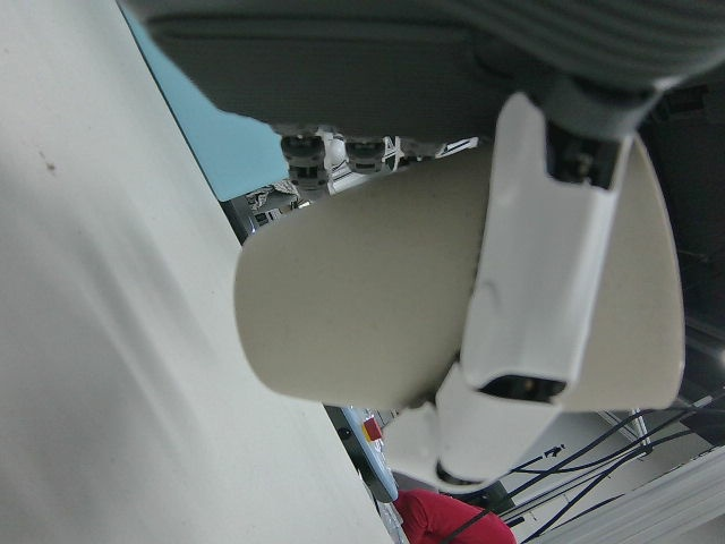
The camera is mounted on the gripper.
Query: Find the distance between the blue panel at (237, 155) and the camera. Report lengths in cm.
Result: 51.3 cm
